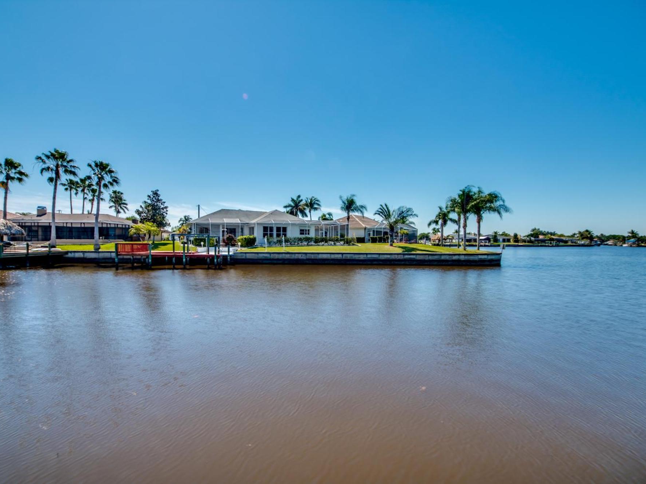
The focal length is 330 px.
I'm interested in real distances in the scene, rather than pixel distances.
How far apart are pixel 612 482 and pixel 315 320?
8423mm

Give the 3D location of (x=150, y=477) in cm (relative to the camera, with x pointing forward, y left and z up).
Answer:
(387, 208, -284)

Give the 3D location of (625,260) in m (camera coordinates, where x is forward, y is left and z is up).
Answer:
(54.71, -48.16, -2.96)

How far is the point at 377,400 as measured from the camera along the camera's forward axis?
5.96 metres

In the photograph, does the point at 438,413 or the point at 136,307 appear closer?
the point at 438,413

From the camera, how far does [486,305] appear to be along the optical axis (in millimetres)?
15268

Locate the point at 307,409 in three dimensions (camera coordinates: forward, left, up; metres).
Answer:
(5.54, 0.27, -2.84)

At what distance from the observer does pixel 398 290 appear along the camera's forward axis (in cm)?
1927

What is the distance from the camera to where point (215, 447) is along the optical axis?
176 inches

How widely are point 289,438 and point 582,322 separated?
1266 centimetres

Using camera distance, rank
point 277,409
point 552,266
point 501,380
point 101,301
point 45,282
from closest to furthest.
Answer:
point 277,409 < point 501,380 < point 101,301 < point 45,282 < point 552,266

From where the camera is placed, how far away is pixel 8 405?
5.40 meters

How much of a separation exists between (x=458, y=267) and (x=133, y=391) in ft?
104

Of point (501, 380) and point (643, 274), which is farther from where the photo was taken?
point (643, 274)

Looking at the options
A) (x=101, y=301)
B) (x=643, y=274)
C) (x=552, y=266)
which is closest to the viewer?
(x=101, y=301)

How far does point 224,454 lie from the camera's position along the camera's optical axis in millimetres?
4341

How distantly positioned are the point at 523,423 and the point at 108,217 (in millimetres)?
59406

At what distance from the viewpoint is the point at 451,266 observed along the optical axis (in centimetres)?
3363

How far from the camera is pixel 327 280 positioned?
22.5m

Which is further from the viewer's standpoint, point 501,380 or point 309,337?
point 309,337

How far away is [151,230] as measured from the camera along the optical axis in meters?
44.8

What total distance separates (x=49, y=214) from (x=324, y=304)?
58973mm

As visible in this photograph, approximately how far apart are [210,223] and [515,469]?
4272 centimetres
